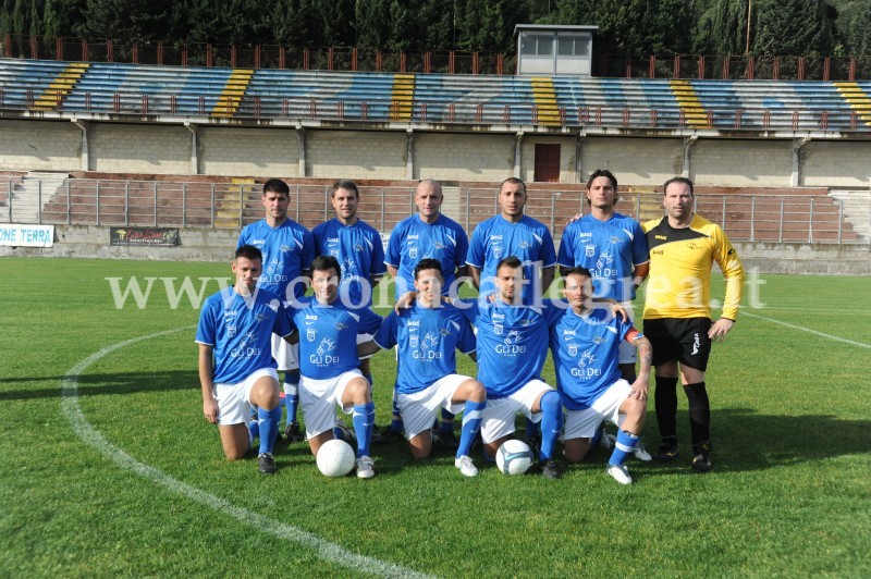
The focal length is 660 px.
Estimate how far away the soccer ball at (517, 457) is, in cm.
412.5
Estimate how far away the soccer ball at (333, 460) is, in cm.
403.9
